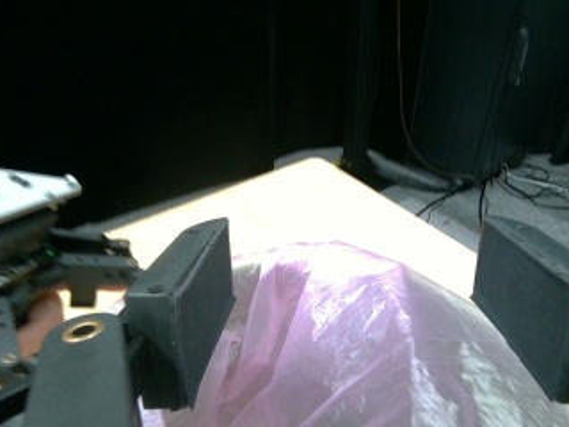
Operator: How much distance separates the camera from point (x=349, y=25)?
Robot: About 140.4 centimetres.
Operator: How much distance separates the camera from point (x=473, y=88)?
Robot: About 139.0 centimetres.
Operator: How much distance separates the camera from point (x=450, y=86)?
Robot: About 142.1 centimetres.
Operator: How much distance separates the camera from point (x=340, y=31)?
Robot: About 142.4 centimetres.
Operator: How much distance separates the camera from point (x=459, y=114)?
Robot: About 146.9 centimetres.
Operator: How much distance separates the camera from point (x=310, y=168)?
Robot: About 67.3 centimetres.
